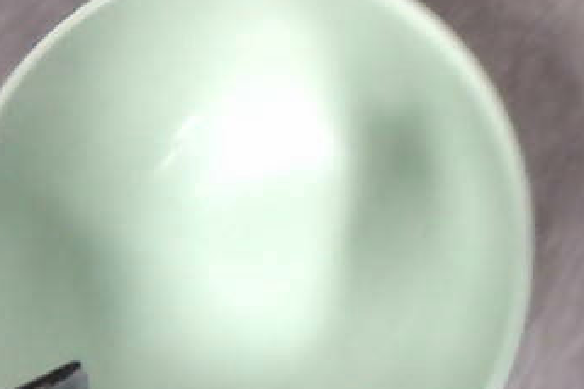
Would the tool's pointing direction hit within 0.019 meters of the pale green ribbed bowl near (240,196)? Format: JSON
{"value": false}
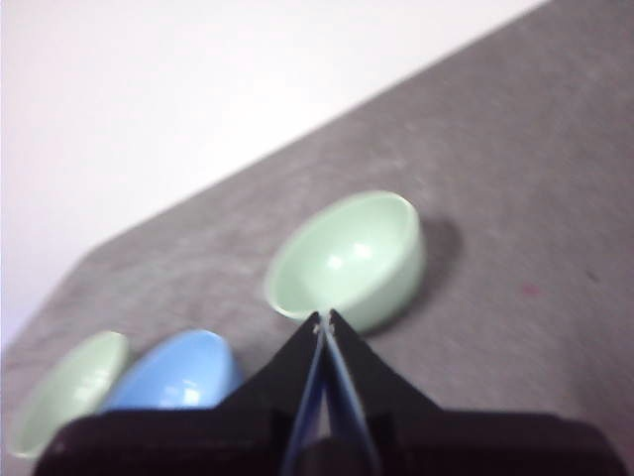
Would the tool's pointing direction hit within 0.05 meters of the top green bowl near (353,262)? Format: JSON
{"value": false}
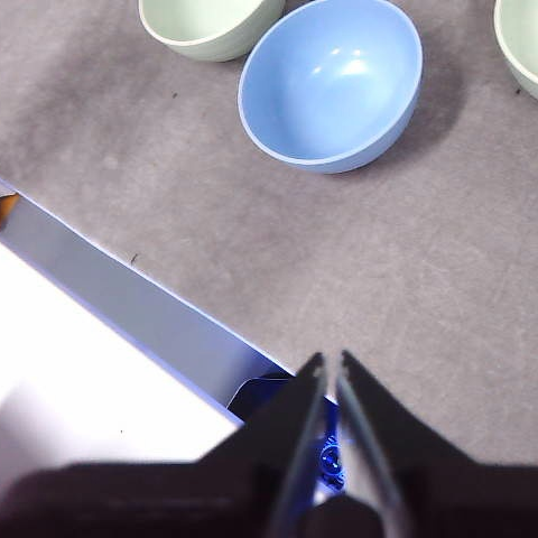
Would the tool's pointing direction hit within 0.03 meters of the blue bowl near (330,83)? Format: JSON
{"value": false}
